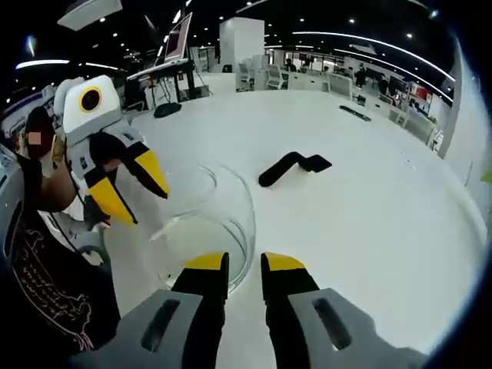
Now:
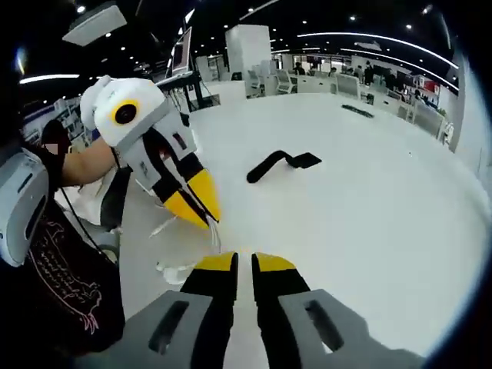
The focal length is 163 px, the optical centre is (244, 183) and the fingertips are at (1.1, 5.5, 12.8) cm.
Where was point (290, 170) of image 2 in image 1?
[302, 173]
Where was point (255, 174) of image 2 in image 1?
[268, 177]
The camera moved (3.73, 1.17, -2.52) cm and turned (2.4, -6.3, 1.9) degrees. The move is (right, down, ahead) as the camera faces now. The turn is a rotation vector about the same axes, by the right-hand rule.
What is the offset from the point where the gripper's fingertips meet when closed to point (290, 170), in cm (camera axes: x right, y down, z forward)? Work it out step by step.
Same point in image 1: (302, 173)
Lens distortion: small
With the camera's turn undone = (302, 173) rotated by (-2.4, 6.3, -1.9) degrees = (323, 177)
Disparity in x = 323 - 290 = 33 px
Pixels from centre = 323 - 244 = 79 px
Depth = (focal length · move right - pixels from centre · move ahead) / disparity = (163 · 3.73 - 79 · (-2.52)) / 33 = (607.99 - (-199.08)) / 33 = 807.07 / 33 = 24.5 cm
Right of the camera ≈ 7.1 cm
Down from the camera ≈ -2.1 cm
From the fingertips = (right, down, depth) - fingertips = (7.1, -2.1, 24.5) - (1.1, 5.5, 12.8) = (6.0, -7.6, 11.7) cm
Would the fingertips close on that exact spot? no
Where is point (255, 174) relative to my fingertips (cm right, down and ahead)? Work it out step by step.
Same point in image 1: (268, 177)
Lens distortion: small
With the camera's turn undone = (268, 177) rotated by (-2.4, 6.3, -1.9) degrees = (287, 183)
Disparity in x = 287 - 255 = 32 px
Pixels from centre = 287 - 244 = 43 px
Depth = (focal length · move right - pixels from centre · move ahead) / disparity = (163 · 3.73 - 43 · (-2.52)) / 32 = (607.99 - (-108.36)) / 32 = 716.35 / 32 = 22.4 cm
Right of the camera = (x - centre x) · depth / focal length = (255 - 244) · 22.4 / 163 = 1.5 cm
Down from the camera = (y - centre y) · depth / focal length = (174 - 183) · 22.4 / 163 = -1.2 cm
From the fingertips = (right, down, depth) - fingertips = (1.5, -1.2, 22.4) - (1.1, 5.5, 12.8) = (0.4, -6.7, 9.6) cm
Would the fingertips close on that exact spot? no
